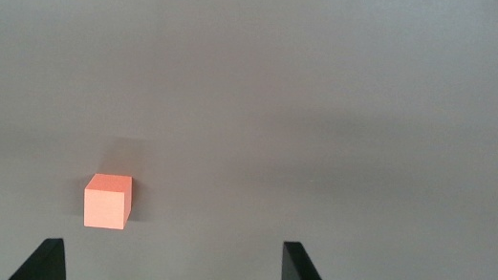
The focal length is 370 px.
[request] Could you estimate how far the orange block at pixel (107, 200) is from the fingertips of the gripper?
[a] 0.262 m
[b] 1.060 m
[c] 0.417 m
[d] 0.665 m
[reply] c
